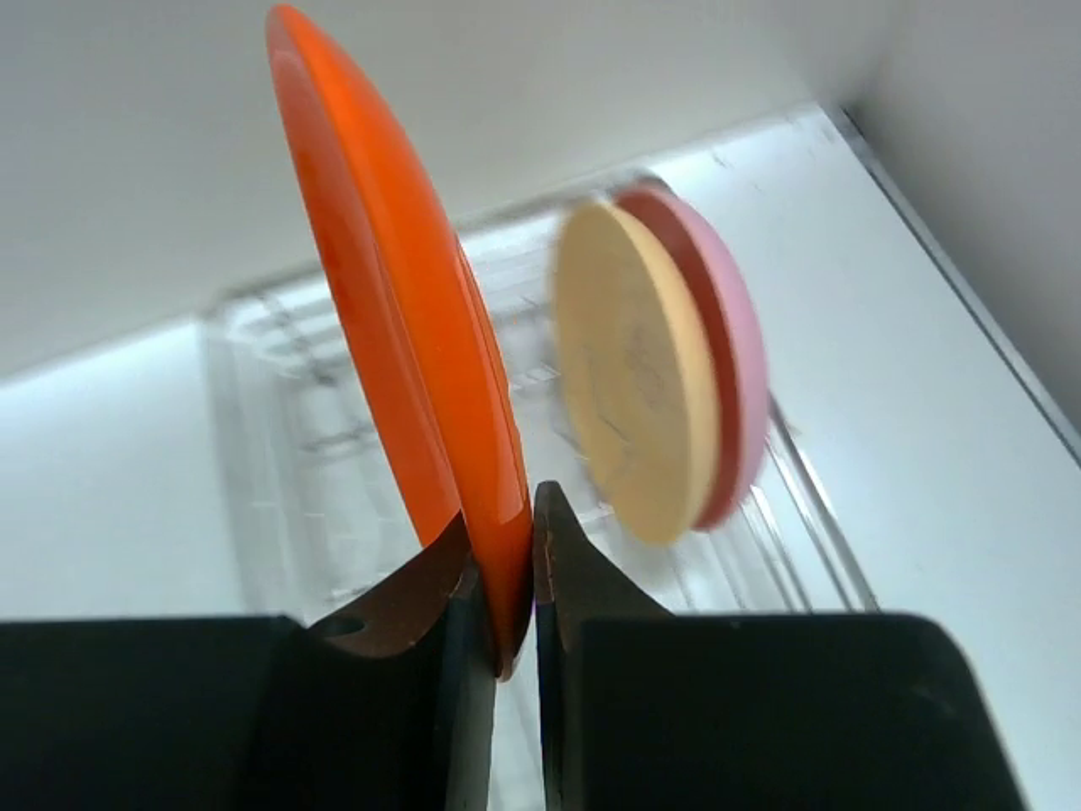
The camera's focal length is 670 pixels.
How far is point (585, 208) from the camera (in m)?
0.351
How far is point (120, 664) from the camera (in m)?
0.033
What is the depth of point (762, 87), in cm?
55.0
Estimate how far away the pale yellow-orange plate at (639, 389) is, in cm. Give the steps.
Real span ≈ 17.9 cm
Edge pixels: (608, 205), (665, 543)
Span in the image = √((665 - 608)² + (543 - 205)²) = 343 px
Depth = focal length × real span / span in the image = 670 × 17.9 / 343 = 35.0 cm
